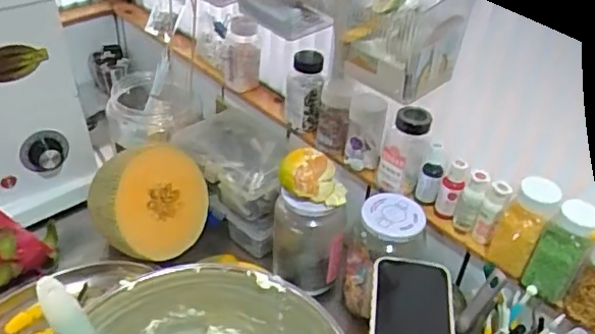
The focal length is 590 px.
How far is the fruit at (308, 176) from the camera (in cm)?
67.7
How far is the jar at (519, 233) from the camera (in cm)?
59.9
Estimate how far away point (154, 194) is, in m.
0.722
